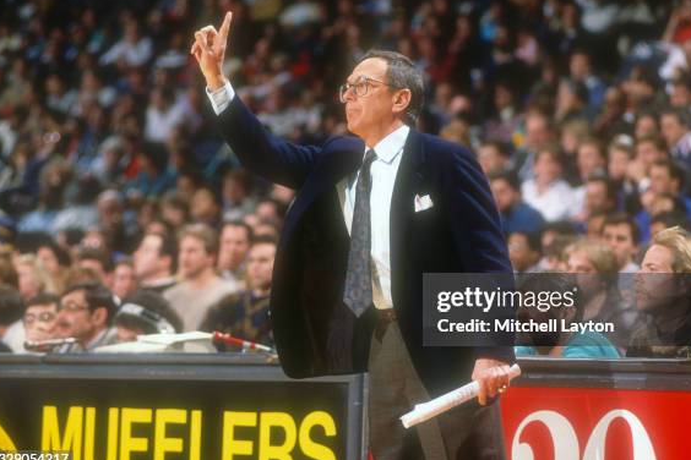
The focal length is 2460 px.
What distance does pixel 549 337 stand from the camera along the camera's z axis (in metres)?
7.12

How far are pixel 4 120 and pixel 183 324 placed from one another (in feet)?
46.2

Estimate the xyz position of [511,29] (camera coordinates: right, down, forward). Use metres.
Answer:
(1.44, -1.73, 21.23)

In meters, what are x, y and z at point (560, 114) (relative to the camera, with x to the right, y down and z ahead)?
(1.65, -0.89, 18.88)

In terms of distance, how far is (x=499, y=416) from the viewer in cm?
659

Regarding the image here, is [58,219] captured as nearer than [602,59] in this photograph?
No

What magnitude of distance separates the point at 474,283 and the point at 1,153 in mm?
20816

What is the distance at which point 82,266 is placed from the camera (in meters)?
17.1

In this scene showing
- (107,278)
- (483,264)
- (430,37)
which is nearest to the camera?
(483,264)

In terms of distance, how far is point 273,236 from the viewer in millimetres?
15471

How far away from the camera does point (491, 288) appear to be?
21.1 ft

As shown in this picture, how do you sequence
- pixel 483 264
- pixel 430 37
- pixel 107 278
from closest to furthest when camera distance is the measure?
pixel 483 264, pixel 107 278, pixel 430 37

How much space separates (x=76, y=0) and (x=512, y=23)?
896cm

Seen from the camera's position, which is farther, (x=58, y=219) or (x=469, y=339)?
(x=58, y=219)

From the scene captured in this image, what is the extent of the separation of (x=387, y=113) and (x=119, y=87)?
19.8 m

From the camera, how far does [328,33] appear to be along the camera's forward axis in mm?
24123

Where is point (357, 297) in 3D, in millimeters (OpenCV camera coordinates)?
(31, 181, 6528)

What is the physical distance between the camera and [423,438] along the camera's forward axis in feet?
21.0

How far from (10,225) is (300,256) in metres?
16.9

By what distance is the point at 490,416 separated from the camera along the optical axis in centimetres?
649

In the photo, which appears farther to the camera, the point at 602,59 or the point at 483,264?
the point at 602,59

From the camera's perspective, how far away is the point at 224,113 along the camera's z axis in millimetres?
6677

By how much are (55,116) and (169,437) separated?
743 inches
